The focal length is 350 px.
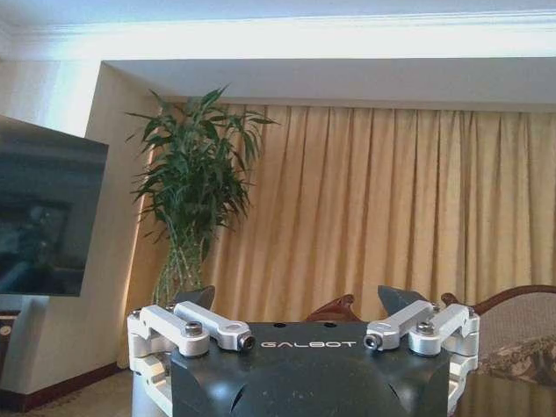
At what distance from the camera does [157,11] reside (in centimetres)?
217.9

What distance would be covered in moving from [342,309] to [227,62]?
5.619ft

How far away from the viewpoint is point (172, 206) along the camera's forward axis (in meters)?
2.08

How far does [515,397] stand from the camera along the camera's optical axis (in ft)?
2.29

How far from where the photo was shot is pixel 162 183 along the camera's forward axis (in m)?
2.15

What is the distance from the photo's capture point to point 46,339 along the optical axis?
83.55 inches

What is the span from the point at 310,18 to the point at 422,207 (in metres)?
1.50

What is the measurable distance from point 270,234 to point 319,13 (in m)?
1.56

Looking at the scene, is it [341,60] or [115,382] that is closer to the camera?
[341,60]

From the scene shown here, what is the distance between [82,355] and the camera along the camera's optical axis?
94.84 inches

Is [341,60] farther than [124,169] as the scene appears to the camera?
No

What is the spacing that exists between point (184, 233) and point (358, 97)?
159.6 cm

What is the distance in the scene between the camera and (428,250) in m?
2.46

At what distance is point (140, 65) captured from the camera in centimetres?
240.4

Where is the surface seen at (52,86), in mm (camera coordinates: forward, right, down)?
(2428, -1585, -857)

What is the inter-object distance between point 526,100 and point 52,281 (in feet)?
10.49

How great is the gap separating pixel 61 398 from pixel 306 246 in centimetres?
193.4

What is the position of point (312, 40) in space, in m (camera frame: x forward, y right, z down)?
(2.090, 0.207, -1.013)

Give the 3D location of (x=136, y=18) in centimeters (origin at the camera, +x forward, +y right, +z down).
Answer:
(227.4, -92.8, -124.6)

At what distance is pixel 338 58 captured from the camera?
205.7 cm
